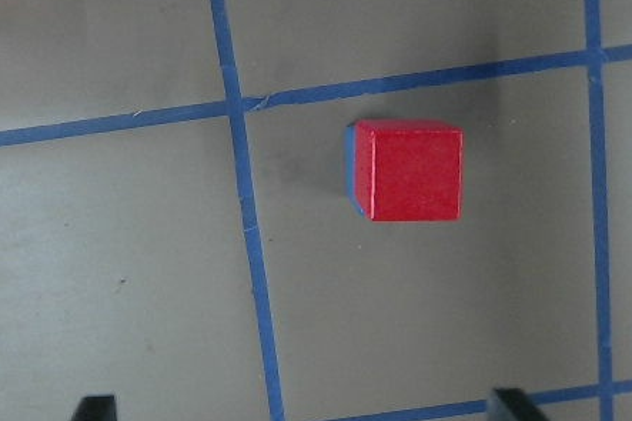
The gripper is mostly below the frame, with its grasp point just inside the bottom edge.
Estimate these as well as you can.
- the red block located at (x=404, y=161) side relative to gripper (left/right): right
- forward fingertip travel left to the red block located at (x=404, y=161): 18.9 cm
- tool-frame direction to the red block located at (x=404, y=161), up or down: up
